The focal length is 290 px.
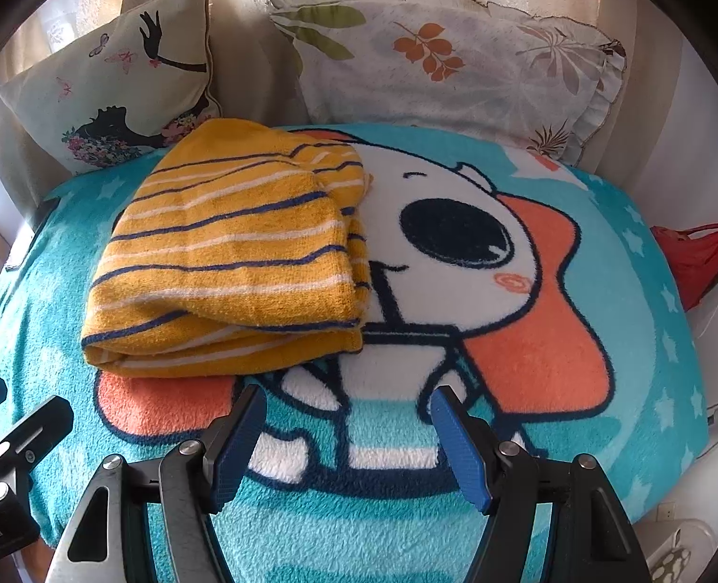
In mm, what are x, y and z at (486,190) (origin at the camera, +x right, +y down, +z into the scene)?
(144, -116, 291)

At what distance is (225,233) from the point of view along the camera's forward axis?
0.513ft

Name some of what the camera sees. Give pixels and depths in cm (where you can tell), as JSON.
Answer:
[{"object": "folded garment", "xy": [226, 265], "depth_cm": 14.5}, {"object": "blanket", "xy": [647, 289]}]

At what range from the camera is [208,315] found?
12.9cm

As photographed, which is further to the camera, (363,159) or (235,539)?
(363,159)

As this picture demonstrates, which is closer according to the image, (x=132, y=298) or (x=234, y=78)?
(x=132, y=298)

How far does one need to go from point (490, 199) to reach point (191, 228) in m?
0.284

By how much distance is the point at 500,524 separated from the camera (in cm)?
4.3

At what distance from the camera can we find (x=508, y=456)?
6.5cm

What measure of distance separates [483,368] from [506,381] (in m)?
0.021

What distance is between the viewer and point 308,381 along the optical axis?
17.2 cm

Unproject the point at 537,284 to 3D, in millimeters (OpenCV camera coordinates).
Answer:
(159, -9, 225)

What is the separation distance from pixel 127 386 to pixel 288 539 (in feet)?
0.515

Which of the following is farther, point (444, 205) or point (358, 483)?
point (444, 205)

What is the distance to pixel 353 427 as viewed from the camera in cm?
15.8

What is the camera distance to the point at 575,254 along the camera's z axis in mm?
250

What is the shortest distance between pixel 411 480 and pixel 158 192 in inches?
10.92

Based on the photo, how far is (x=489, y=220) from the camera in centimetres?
26.1
